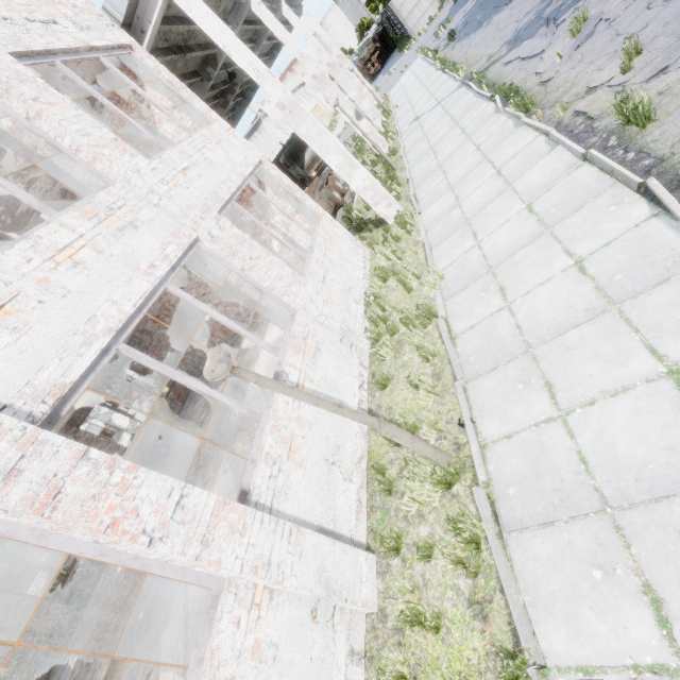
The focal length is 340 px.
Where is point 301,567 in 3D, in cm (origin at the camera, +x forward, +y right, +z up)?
(376, -43, -252)

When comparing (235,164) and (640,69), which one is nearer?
(640,69)

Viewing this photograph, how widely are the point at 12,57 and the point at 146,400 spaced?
107ft

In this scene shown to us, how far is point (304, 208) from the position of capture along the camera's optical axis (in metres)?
9.96

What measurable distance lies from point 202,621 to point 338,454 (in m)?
2.62

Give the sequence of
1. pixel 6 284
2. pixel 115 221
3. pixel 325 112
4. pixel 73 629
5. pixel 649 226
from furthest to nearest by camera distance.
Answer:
pixel 325 112 → pixel 73 629 → pixel 115 221 → pixel 649 226 → pixel 6 284

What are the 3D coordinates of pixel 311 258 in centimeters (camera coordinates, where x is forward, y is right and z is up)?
(818, -68, 196)

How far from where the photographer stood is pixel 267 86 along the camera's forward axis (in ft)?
28.4

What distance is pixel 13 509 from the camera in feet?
8.27

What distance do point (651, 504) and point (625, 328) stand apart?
1798mm

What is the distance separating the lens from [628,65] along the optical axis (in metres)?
5.86

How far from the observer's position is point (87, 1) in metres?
7.36

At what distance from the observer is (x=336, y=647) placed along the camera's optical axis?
3.77m

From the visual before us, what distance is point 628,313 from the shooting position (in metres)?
3.74

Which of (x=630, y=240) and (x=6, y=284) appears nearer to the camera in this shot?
(x=6, y=284)

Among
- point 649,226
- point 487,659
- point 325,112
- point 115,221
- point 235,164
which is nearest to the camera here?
point 487,659

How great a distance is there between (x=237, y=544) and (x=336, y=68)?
74.4 feet

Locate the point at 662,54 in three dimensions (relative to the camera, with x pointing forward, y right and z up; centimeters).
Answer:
(554, 525, 465)

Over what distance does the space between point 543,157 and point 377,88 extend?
3347 centimetres

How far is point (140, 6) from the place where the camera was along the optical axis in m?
7.82

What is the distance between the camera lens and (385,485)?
484 cm

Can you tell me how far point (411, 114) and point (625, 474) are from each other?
18.7 m

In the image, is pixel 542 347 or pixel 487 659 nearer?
pixel 487 659
